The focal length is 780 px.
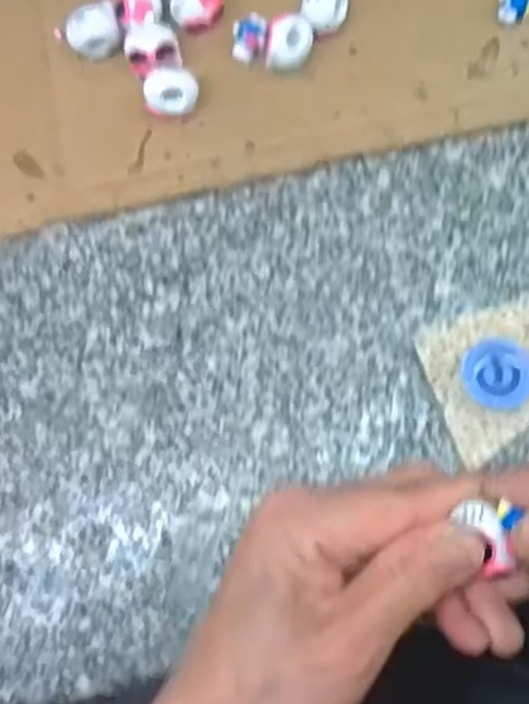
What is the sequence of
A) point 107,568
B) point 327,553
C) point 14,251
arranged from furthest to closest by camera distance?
point 14,251
point 107,568
point 327,553

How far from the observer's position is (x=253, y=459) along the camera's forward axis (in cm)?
34.8

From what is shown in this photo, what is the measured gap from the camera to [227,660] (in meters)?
0.25

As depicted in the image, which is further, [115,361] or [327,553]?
[115,361]

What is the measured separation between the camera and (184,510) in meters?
0.35

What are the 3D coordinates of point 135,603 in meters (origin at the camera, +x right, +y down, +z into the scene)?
(-0.053, 0.105, 0.340)

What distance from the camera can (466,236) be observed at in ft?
1.19

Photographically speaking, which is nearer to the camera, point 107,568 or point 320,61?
point 107,568

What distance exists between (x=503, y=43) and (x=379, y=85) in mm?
66

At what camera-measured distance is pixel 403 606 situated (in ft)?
0.79

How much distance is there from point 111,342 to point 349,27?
19.8 centimetres

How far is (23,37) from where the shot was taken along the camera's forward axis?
0.40m

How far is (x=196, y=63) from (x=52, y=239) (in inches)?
4.38

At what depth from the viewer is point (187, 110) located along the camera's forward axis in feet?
1.22

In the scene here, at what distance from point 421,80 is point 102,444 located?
231mm

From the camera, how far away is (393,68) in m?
0.38

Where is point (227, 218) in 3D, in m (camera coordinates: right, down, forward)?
(-0.018, -0.064, 0.374)

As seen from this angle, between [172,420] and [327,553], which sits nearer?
[327,553]

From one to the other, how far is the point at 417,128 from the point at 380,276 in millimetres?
77

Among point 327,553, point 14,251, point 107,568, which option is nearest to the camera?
point 327,553

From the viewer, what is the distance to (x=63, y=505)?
0.35 metres

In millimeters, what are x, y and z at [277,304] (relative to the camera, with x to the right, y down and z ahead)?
(6, -22, 363)

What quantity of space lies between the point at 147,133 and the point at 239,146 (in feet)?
0.15
